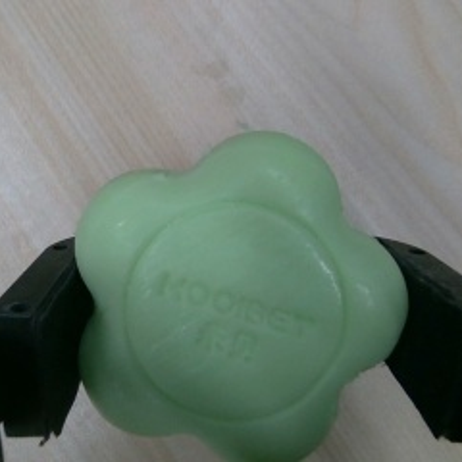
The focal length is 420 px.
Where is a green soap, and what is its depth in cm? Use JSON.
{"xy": [249, 293], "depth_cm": 6.7}
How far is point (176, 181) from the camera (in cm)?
7.2
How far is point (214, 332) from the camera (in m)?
0.069
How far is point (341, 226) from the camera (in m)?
0.071
